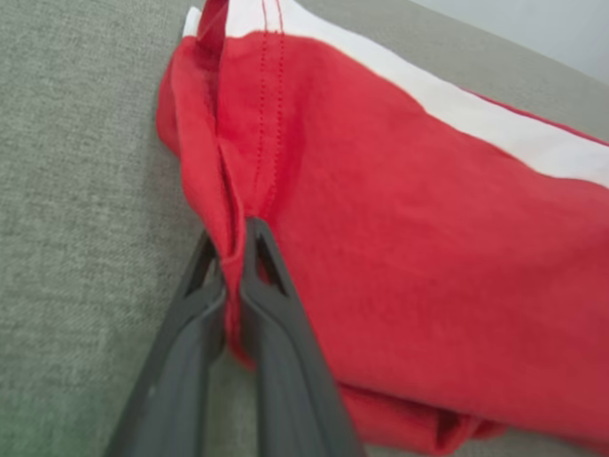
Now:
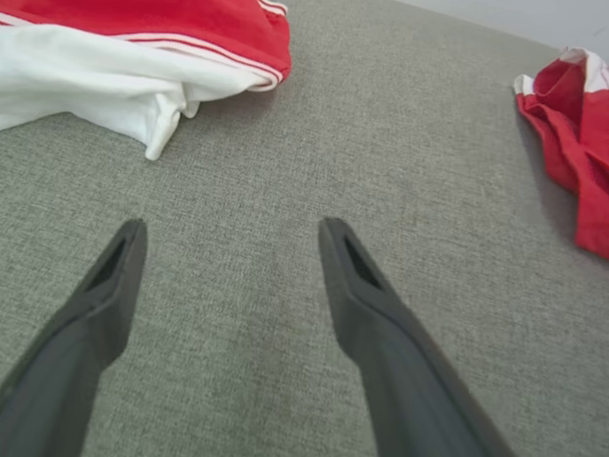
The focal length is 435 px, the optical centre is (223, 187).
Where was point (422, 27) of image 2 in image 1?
out of view
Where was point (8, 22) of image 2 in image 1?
out of view
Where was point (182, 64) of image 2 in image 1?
out of view
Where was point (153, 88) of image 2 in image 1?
out of view
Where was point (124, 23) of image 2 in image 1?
out of view
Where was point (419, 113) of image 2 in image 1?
[27, 144]
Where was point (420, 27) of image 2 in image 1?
out of view
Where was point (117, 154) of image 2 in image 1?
out of view
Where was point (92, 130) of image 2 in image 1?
out of view
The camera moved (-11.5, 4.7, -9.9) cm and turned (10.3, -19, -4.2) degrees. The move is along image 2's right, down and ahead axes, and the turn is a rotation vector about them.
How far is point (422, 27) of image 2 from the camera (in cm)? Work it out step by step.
In image 1: out of view, so can't triangulate
Estimated depth ≈ 32.2 cm
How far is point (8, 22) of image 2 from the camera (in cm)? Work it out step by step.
In image 1: out of view, so can't triangulate
Estimated depth ≈ 18.3 cm
